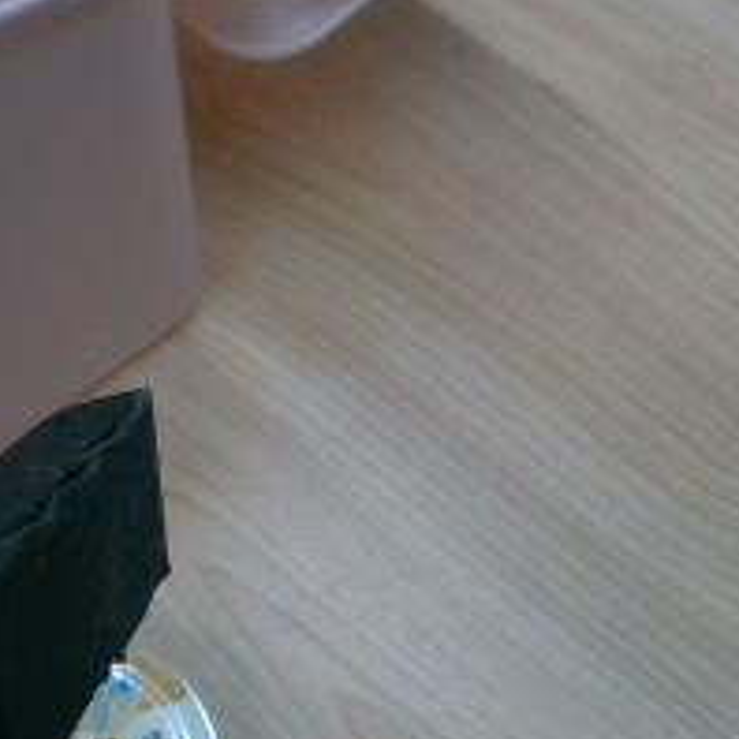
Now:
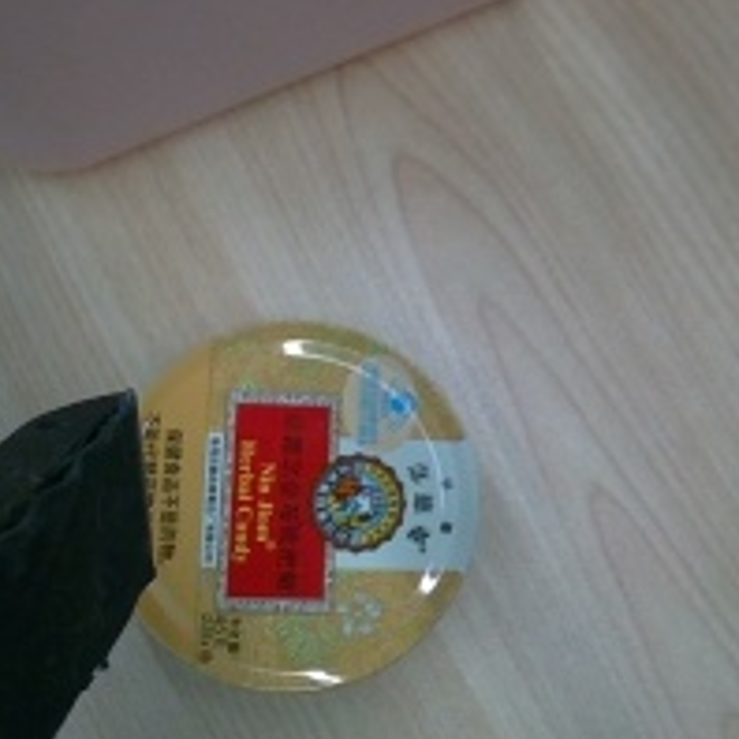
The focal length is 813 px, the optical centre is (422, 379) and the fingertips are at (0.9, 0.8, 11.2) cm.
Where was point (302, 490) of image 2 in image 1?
out of view
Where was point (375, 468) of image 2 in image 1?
out of view
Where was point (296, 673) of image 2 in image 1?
out of view
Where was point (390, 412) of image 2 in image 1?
[117, 695]
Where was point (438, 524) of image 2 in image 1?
out of view
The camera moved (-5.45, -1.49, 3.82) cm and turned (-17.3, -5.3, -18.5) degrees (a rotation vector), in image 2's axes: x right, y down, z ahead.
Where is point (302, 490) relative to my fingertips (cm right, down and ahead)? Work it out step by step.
Same point in image 1: out of view, so can't triangulate
Estimated depth ≈ 15.3 cm
Right of the camera = (x - centre x) * depth / focal length = (302 - 422) * 15.3 / 813 = -2.3 cm
Down from the camera = (y - centre y) * depth / focal length = (490 - 379) * 15.3 / 813 = 2.1 cm
Offset = (right, down, depth) - fingertips = (-2.3, 2.1, 15.3) - (0.9, 0.8, 11.2) = (-3.2, 1.3, 4.1) cm
Between the fingers? no
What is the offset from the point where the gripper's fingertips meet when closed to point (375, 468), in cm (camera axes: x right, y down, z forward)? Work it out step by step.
Same point in image 1: out of view, so can't triangulate
Estimated depth ≈ 15.6 cm
Right of the camera = (x - centre x) * depth / focal length = (375 - 422) * 15.6 / 813 = -0.9 cm
Down from the camera = (y - centre y) * depth / focal length = (468 - 379) * 15.6 / 813 = 1.7 cm
Offset = (right, down, depth) - fingertips = (-0.9, 1.7, 15.6) - (0.9, 0.8, 11.2) = (-1.8, 0.9, 4.4) cm
Between the fingers? no
